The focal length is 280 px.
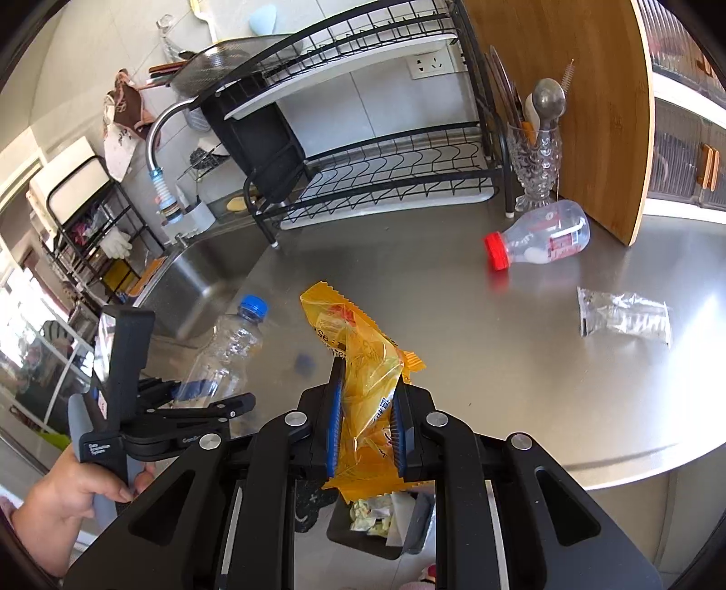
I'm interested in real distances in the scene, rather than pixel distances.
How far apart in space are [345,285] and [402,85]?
421 millimetres

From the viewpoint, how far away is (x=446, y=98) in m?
0.427

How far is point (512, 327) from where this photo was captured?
0.770 feet

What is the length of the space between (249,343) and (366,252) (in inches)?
8.08

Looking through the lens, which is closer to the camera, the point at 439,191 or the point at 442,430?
the point at 442,430

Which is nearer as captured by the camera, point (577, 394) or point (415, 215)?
point (577, 394)

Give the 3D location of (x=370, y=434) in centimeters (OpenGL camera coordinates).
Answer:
(0.3, -5.1, -9.5)

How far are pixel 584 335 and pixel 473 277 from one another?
13.7 cm

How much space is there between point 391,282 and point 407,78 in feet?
1.383

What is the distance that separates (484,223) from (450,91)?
12.07 inches

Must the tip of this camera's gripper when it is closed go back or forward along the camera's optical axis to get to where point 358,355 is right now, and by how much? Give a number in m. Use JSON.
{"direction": "back", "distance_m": 0.027}

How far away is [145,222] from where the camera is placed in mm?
930

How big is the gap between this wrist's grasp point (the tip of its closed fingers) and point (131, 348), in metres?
0.149

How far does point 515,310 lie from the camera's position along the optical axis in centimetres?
24.5

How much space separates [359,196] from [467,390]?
13.20 inches

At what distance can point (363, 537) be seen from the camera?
19.85 inches

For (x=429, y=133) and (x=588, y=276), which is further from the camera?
(x=429, y=133)

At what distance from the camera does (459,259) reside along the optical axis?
0.317 m

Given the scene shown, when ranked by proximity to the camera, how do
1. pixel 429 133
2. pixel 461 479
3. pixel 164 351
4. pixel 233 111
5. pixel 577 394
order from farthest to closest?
1. pixel 429 133
2. pixel 164 351
3. pixel 233 111
4. pixel 577 394
5. pixel 461 479

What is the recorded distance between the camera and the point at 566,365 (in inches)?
7.45

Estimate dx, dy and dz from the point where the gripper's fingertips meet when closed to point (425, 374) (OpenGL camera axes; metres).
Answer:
(0.055, -0.031, -0.108)

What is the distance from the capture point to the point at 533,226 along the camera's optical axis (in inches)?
9.45

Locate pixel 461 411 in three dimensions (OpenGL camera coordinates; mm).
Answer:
(80, -92, -203)

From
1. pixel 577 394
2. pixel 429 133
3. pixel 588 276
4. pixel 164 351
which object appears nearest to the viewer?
pixel 577 394

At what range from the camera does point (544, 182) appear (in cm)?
27.7

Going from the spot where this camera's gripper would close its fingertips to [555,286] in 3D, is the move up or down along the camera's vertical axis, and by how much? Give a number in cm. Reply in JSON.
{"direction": "up", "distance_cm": 4.9}

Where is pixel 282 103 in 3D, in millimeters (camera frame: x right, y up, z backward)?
(-179, 439, -500)
